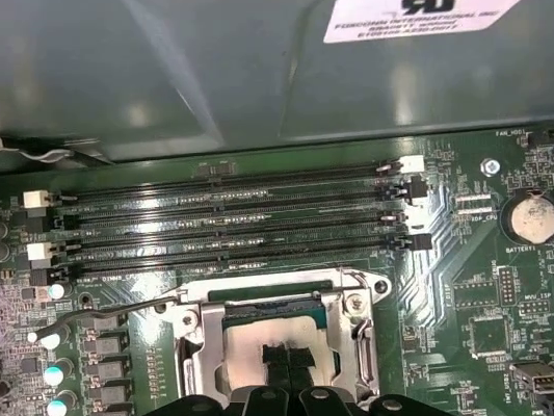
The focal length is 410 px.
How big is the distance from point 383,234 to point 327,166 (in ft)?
0.12

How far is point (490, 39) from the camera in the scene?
81 mm

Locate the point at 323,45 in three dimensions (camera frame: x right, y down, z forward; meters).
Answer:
(0.009, -0.031, 0.078)

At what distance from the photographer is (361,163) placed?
0.583 ft

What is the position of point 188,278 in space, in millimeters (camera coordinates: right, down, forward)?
(-38, 30, 176)

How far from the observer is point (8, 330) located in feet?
0.57

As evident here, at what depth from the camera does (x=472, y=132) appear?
0.18 meters

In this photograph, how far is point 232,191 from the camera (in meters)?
0.18

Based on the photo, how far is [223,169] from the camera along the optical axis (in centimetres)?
17.7

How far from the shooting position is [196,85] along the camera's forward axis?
95 mm

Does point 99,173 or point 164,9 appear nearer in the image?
point 164,9

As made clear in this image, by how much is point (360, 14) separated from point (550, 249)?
6.50 inches

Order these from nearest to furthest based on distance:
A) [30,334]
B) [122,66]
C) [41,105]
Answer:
[122,66]
[41,105]
[30,334]

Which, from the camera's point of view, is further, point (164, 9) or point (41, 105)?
point (41, 105)

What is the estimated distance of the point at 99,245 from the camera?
0.569ft

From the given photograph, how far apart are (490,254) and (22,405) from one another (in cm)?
21.4

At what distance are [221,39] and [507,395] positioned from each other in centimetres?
19.1

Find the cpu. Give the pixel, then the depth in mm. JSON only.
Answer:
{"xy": [247, 354], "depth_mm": 168}
